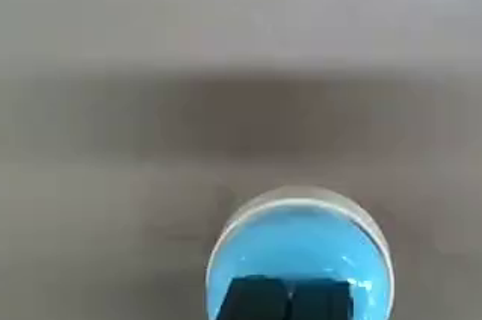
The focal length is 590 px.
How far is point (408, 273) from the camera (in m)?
0.203
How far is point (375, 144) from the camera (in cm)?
19.4
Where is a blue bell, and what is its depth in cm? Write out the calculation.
Pixel: (301, 257)
Edge pixels: (215, 246), (393, 280)
Apparent size = sqrt((393 - 215)**2 + (280 - 246)**2) = 181 px
Real size ~ 5.8 cm
Distance from the camera = focal length * real size / apparent size = 590 * 5.8 / 181 = 18.9 cm
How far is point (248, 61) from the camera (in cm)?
18.9
